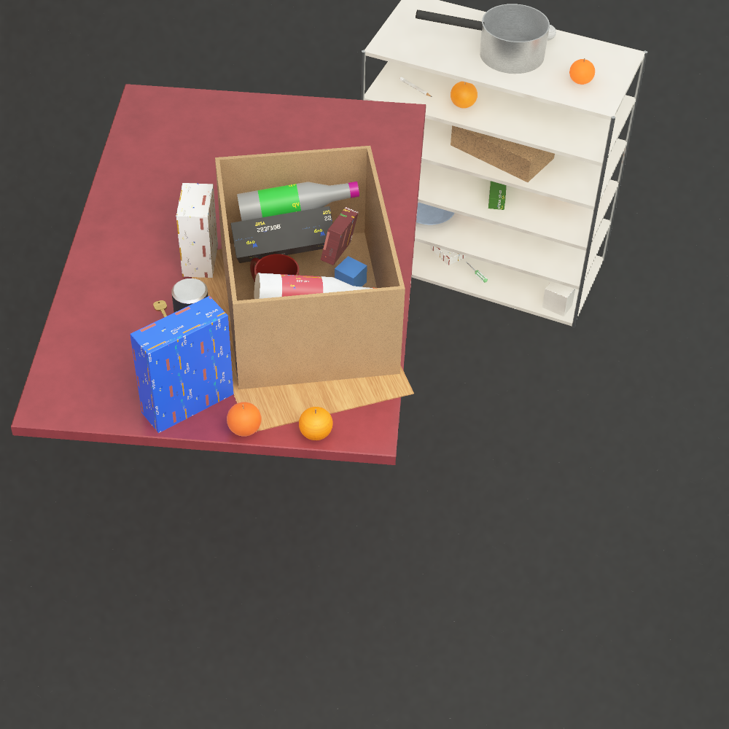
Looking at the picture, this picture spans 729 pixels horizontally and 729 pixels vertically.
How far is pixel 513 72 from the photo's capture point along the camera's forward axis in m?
3.488

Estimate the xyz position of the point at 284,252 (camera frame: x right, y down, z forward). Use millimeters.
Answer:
(-153, -214, 2656)

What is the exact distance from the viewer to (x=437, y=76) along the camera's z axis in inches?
146.48

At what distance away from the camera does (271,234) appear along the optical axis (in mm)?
2624

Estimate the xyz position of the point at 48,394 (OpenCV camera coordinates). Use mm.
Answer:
(-576, 54, 2527)

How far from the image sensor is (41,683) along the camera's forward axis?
3.118 m

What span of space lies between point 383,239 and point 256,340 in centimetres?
31.4

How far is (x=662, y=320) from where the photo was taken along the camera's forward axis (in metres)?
3.941

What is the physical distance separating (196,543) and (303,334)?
1090 millimetres

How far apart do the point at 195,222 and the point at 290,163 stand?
21.9cm

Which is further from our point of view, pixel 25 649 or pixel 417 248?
pixel 417 248

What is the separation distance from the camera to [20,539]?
3.383 metres

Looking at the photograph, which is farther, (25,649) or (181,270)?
(25,649)

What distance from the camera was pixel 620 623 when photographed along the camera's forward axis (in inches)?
128.21

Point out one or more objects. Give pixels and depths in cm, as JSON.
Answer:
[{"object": "box", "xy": [197, 229], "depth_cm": 264.7}]

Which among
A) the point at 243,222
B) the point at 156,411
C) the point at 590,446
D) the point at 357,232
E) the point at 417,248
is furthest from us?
the point at 417,248

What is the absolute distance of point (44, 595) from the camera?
128.91 inches

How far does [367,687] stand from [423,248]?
4.791 ft
